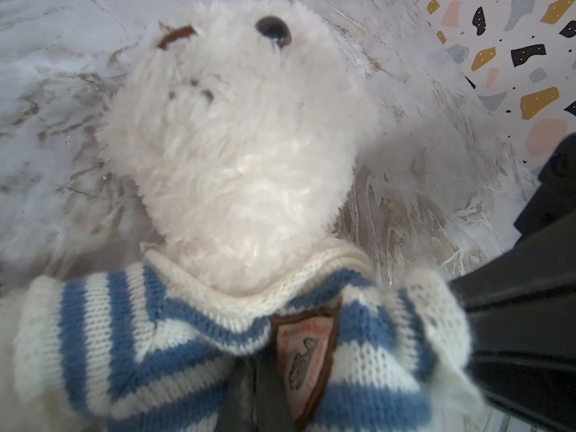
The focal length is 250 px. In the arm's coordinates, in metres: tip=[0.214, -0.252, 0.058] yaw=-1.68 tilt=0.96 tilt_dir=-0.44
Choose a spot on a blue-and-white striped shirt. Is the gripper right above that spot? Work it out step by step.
Blue-and-white striped shirt: at (132, 333)
Where the gripper would land: (251, 365)
Gap right in the image ≈ -0.043 m
Gap up in the image ≈ 0.010 m
Image right, in the arm's axes = (cos(yaw), sin(yaw)) = (cos(-1.68), sin(-1.68)) = (-0.109, -0.994)
Image up, in the arm's axes = (-sin(yaw), cos(yaw)) = (0.994, -0.109)
Move = gap right × image right + gap up × image up = -0.043 × (-0.109, -0.994) + 0.010 × (0.994, -0.109) = (0.015, 0.042) m
Goal = tip + move = (0.214, -0.252) + (0.015, 0.042) = (0.229, -0.210) m
Length of the move = √(0.015² + 0.042²) = 0.045 m
Lined up (within 0.02 m)? 0.045 ≥ 0.02, so no
